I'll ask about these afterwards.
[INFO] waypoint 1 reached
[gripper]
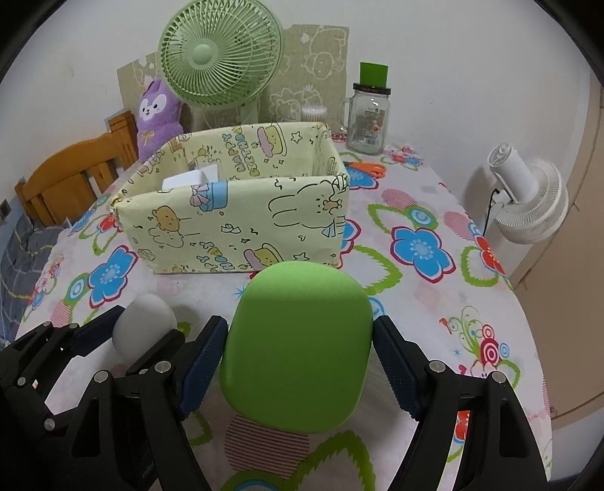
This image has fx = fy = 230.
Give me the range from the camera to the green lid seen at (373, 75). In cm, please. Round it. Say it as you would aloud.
thirty centimetres

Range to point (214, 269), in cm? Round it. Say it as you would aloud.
twenty-one centimetres

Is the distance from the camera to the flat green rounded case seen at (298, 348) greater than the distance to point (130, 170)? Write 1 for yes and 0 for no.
0

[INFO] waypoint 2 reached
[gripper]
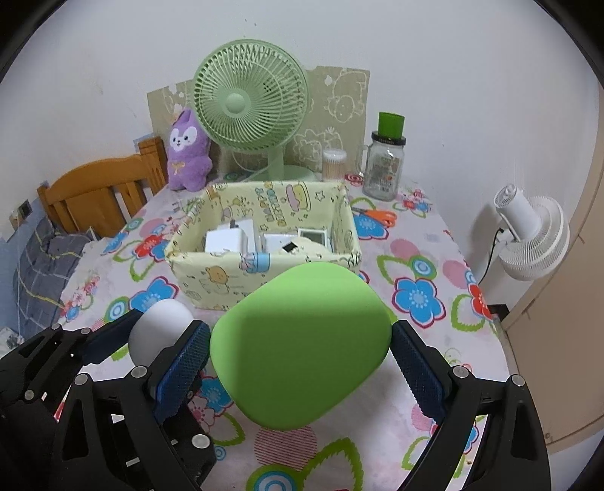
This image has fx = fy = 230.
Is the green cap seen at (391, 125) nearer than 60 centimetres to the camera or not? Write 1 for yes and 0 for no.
1

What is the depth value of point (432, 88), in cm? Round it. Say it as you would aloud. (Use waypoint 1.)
forty centimetres

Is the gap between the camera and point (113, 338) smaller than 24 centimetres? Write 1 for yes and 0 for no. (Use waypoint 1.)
1

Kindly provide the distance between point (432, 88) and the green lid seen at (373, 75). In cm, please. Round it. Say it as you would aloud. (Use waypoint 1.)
twenty-five centimetres

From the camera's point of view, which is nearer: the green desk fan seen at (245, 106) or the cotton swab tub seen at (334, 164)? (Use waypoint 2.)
the green desk fan

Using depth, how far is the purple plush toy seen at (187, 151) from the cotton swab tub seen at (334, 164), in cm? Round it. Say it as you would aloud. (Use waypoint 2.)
thirty-five centimetres

